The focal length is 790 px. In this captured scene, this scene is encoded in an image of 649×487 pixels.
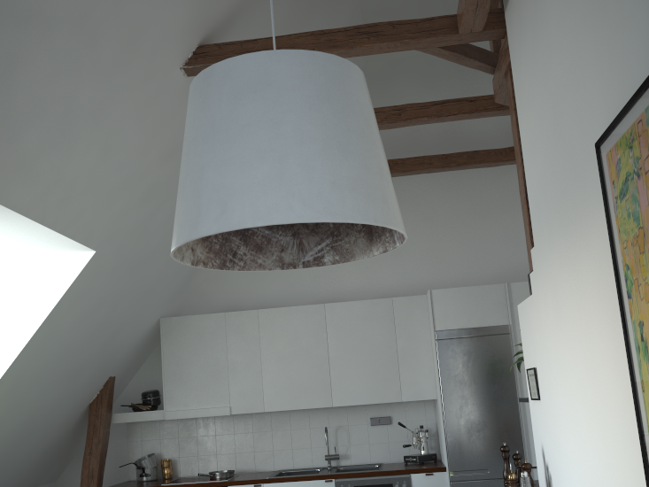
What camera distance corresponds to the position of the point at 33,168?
3.93 meters

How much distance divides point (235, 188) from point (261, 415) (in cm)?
550

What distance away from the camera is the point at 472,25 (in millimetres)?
4407

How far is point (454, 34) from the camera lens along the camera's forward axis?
14.8 feet

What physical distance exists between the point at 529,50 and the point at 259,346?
390cm

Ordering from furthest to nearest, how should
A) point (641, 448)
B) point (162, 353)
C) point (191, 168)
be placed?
point (162, 353), point (641, 448), point (191, 168)

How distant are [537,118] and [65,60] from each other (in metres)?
2.24

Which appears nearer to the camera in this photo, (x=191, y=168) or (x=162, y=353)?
(x=191, y=168)

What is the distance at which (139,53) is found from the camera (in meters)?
4.15

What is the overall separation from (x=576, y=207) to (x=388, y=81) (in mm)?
4805

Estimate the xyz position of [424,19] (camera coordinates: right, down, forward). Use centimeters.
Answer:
(57, -128, 455)

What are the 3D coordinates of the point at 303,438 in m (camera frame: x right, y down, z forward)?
(-0.20, 1.80, 7.18)

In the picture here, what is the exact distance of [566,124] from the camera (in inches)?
128

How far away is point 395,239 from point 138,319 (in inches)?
180

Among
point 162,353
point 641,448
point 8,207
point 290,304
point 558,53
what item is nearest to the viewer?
point 641,448

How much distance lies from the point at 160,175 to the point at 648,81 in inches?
145

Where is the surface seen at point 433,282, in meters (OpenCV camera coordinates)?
(1.02, 0.36, 7.36)

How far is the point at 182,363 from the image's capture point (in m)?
6.95

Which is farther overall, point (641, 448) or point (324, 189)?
point (641, 448)

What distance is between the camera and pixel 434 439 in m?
7.08

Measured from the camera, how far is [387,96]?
7746 millimetres

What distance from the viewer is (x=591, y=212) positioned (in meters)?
2.99

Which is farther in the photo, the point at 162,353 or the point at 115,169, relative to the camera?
the point at 162,353
